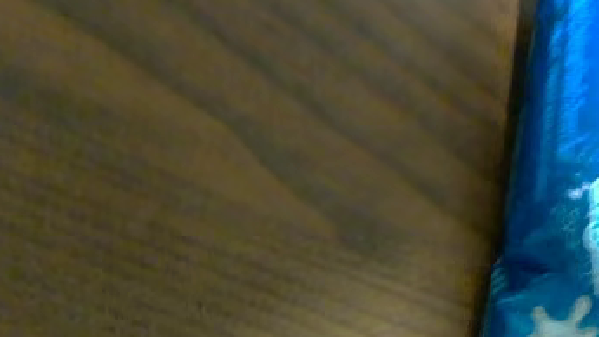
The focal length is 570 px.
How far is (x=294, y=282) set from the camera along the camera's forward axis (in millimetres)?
135

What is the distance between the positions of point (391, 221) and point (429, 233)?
0.041 ft

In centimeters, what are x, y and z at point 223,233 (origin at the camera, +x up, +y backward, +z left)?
(-1.5, -12.9, 1.7)

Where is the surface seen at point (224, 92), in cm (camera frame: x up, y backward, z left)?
(1.7, -13.1, 1.7)

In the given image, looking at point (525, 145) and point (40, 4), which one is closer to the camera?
point (40, 4)

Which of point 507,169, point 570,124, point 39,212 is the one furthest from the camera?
point 507,169

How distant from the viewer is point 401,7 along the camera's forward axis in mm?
152

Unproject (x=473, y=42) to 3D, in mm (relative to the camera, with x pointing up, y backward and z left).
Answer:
(35, -160, -49)

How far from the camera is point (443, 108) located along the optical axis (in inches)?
6.09

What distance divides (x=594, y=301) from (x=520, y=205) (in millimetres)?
30

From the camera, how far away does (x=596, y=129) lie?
0.447ft

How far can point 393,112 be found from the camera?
14.9 centimetres

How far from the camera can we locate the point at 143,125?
124mm

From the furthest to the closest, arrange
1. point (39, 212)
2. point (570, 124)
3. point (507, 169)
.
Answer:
point (507, 169), point (570, 124), point (39, 212)

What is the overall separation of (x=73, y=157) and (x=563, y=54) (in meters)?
0.119

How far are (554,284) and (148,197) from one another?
101 millimetres

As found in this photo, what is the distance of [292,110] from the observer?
13.8cm

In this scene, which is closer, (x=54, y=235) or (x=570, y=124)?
(x=54, y=235)

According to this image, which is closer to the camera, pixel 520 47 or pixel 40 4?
pixel 40 4

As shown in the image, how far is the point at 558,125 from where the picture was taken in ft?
0.458

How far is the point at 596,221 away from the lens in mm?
135
